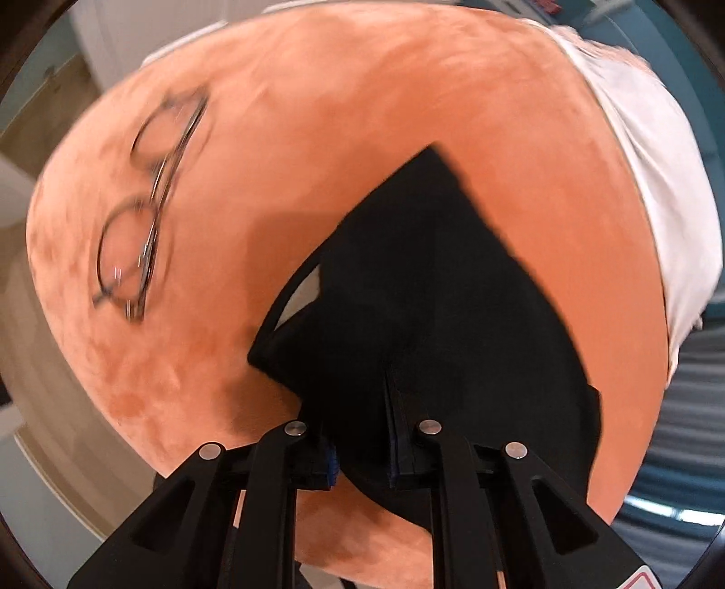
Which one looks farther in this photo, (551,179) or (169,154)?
(551,179)

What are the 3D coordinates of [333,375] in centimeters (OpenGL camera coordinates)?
(-1.4, -3.1, -11.9)

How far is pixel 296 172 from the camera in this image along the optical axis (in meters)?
0.134

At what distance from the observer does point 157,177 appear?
10.4cm

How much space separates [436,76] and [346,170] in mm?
146

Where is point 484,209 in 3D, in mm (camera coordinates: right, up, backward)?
(91, 72, -191)

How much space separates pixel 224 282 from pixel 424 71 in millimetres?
227

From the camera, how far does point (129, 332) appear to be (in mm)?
100

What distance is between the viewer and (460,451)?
0.216 feet

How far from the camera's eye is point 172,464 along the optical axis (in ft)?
0.348

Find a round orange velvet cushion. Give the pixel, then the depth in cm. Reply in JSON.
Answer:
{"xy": [317, 113], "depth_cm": 13.8}

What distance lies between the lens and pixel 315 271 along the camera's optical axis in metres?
0.130

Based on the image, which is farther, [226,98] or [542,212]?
[542,212]

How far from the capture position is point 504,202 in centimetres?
20.1

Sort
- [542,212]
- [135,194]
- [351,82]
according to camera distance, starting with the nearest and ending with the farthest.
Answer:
1. [135,194]
2. [351,82]
3. [542,212]

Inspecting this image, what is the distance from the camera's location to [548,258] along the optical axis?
227mm

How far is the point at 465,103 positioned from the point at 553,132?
0.607 feet

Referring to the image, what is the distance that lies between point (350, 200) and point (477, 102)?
7.11 inches
